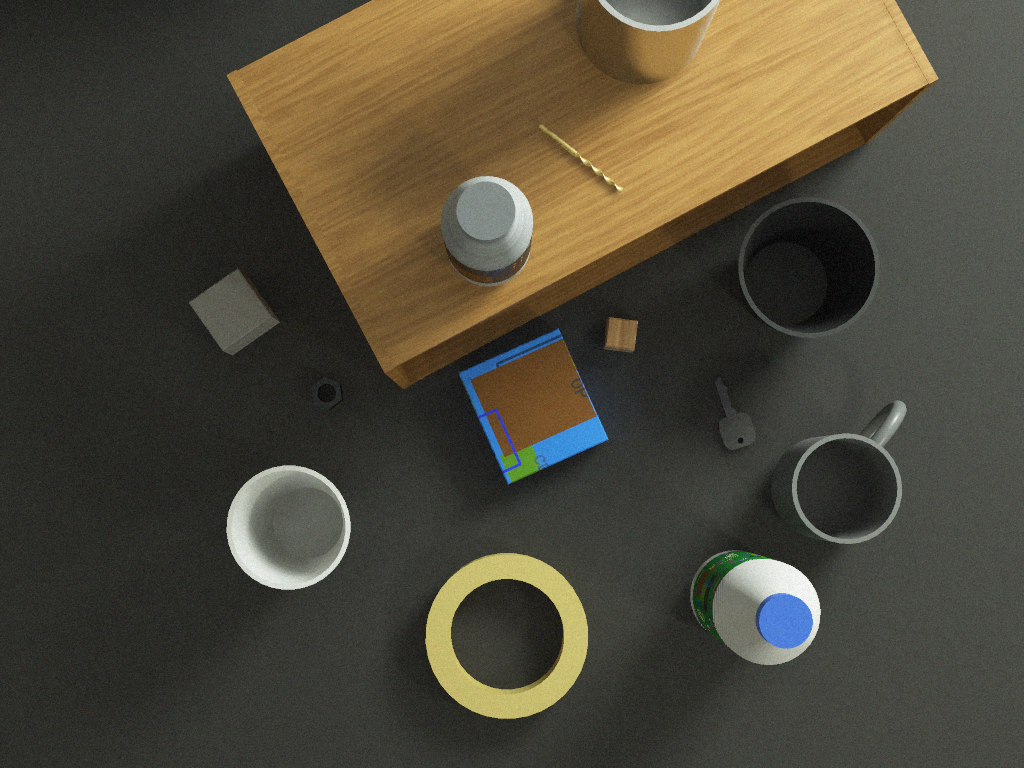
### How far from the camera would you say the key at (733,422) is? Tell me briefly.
1.074 metres.

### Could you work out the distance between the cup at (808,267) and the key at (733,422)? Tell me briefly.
Around 0.118 metres.

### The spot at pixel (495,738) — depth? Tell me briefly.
Its depth is about 1.065 metres.

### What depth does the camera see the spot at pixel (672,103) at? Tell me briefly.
I'd say 0.920 metres.

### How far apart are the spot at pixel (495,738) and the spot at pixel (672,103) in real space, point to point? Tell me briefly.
Close to 0.441 metres.

